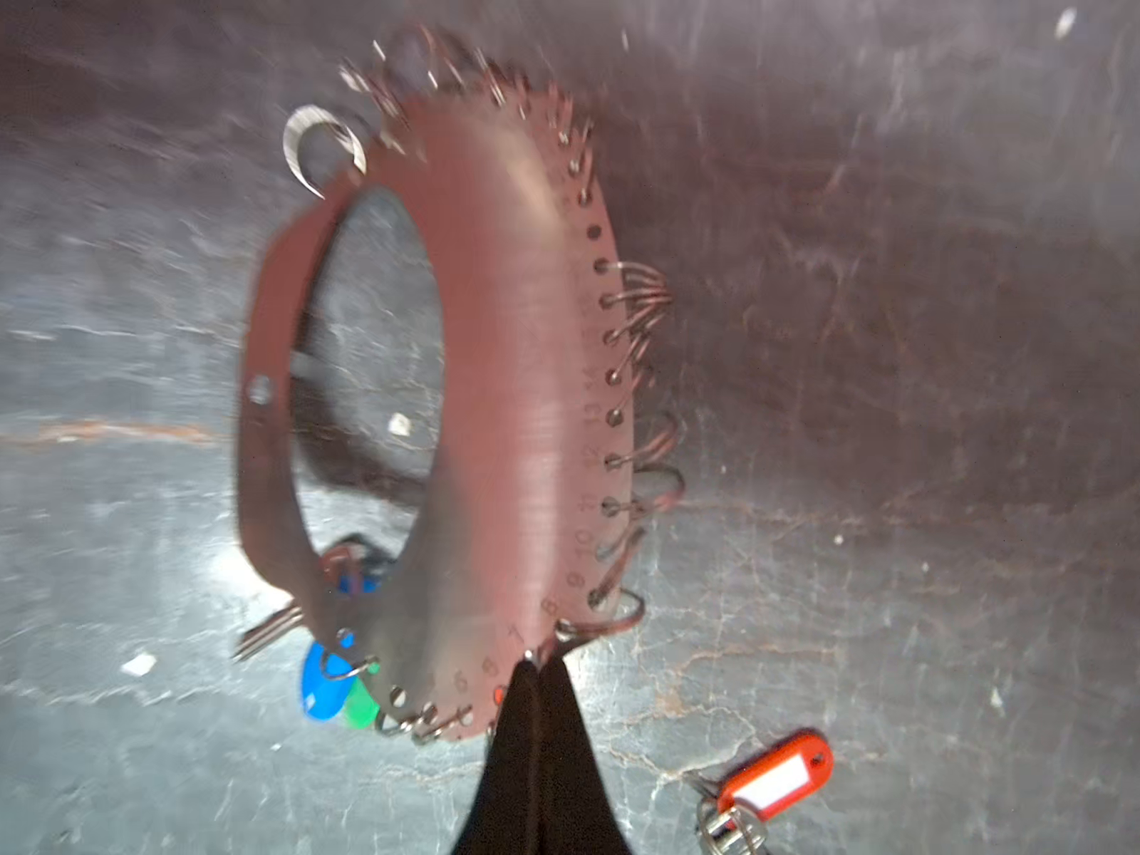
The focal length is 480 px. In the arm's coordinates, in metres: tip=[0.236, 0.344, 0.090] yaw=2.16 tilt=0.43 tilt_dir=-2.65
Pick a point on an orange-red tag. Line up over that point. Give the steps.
Orange-red tag: at (790, 773)
Where the gripper would land: (517, 556)
Error right in the picture ≈ 0.104 m
Error up in the picture ≈ -0.082 m
Picture right, in the arm's axes = (cos(yaw), sin(yaw)) = (cos(2.16), sin(2.16)) = (-0.556, 0.831)
Picture up, in the arm's axes = (-sin(yaw), cos(yaw)) = (-0.831, -0.556)
Move = error right × picture right + error up × picture up = 0.104 × (-0.556, 0.831) + (-0.082) × (-0.831, -0.556) = (0.010, 0.132) m
Goal = tip + move = (0.236, 0.344) + (0.010, 0.132) = (0.246, 0.476) m
Length of the move = √(0.010² + 0.132²) = 0.132 m
Lined up already (within 0.02 m)? 0.132 ≥ 0.02, so no
